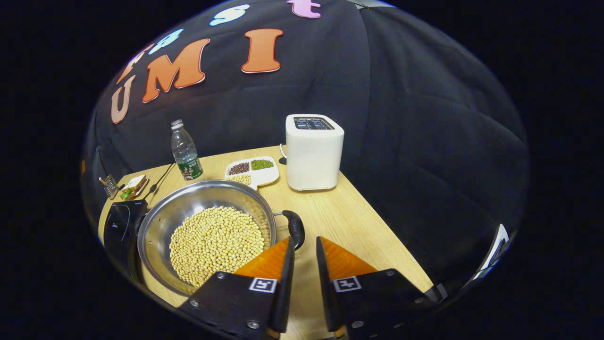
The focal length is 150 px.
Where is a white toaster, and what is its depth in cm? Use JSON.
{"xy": [313, 132], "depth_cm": 27.6}
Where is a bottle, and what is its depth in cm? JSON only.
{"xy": [183, 145], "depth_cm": 25.9}
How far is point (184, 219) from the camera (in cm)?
22.6
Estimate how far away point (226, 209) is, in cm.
26.3
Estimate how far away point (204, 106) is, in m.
0.466
